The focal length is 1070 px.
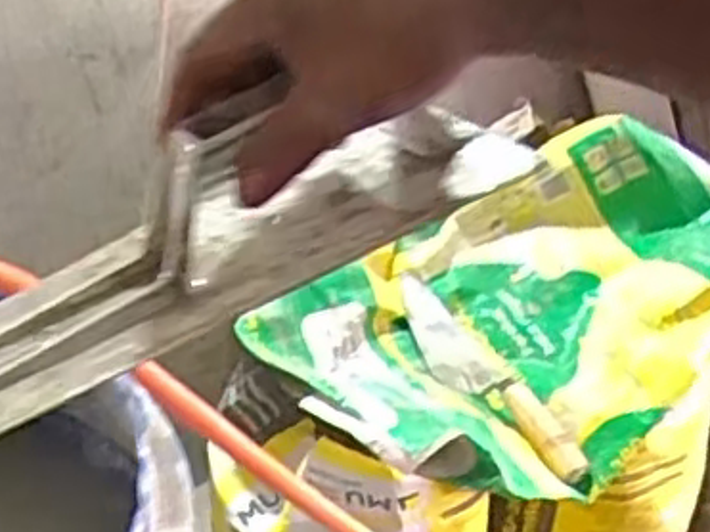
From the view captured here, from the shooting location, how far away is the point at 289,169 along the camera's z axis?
423 mm

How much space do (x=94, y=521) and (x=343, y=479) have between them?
0.427 meters

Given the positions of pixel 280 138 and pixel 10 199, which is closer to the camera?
pixel 280 138

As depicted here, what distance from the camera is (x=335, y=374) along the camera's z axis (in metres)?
1.197

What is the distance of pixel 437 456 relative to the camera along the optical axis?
101.8cm

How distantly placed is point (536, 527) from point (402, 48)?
3.436 ft

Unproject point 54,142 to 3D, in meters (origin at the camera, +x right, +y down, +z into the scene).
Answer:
(-0.407, -0.169, 1.430)

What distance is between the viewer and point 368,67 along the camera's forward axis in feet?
1.364

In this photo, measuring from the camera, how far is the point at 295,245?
0.445 m

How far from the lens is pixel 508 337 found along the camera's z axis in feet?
4.243

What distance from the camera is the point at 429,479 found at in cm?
102.8

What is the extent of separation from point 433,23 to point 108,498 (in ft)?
1.244

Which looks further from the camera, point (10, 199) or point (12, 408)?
point (10, 199)

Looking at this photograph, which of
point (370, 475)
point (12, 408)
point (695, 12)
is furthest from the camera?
point (370, 475)

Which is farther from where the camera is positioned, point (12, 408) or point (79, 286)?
point (79, 286)

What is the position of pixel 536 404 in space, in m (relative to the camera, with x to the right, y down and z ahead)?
(0.195, 0.152, 1.196)

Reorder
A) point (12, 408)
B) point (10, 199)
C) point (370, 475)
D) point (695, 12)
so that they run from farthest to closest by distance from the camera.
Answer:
point (10, 199), point (370, 475), point (695, 12), point (12, 408)

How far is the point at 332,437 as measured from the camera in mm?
1034

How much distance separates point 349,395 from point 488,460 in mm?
146

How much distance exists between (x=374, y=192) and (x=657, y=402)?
77.0 cm

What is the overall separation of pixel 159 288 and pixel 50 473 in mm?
259

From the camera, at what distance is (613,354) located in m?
1.214

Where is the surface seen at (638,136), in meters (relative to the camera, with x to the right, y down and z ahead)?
(0.328, -0.149, 1.340)
